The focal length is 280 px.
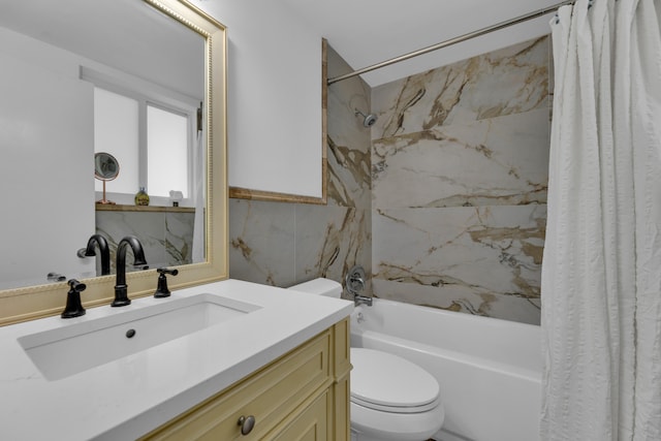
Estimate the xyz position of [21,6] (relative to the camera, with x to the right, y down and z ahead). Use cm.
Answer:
(-74, -51, 69)

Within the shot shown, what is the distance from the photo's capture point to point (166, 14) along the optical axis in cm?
98

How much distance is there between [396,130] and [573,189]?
1322 mm

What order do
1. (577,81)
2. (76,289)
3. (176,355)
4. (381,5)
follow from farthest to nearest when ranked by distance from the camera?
(381,5)
(577,81)
(76,289)
(176,355)

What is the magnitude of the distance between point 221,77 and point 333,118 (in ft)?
2.98

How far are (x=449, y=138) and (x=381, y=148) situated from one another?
53cm

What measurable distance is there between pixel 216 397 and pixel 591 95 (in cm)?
163

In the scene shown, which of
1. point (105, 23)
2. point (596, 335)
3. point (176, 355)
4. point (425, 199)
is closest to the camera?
point (176, 355)

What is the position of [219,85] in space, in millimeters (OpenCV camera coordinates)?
(-433, -528, 1109)

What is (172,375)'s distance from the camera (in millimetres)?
435

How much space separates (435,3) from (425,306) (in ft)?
6.20

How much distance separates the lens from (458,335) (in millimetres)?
1842

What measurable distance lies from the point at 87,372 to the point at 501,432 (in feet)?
4.98

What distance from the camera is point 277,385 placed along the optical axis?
58cm

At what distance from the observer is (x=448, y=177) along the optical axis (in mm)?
2031

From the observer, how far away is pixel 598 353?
1.03 m

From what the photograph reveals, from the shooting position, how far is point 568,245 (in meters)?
1.15

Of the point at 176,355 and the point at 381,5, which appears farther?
the point at 381,5

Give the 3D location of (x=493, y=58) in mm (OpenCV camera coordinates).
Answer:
(1074, -1070, 1878)

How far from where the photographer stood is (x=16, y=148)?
665 mm

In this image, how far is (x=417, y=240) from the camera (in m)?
2.16

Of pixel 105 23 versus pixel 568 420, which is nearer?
pixel 105 23

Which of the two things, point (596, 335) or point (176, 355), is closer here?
point (176, 355)
